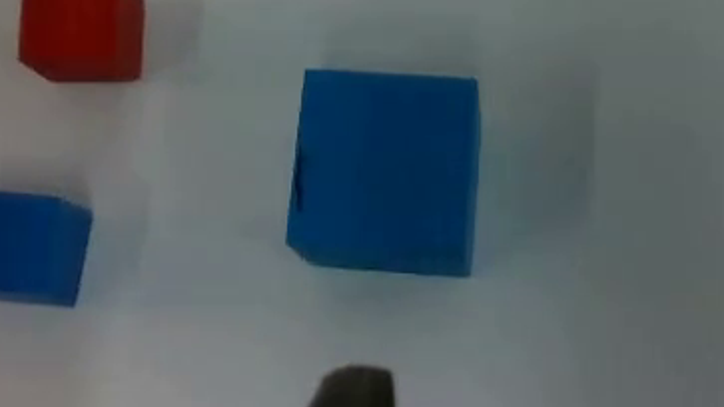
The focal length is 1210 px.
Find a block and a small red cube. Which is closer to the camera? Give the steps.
Block: at (387, 142), depth ≈ 33.0 cm
Small red cube: at (80, 12), depth ≈ 36.9 cm
Comparison: 33.0 < 36.9
Closer to the camera: block
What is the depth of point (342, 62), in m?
0.391
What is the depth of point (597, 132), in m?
0.381
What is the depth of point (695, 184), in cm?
37.4
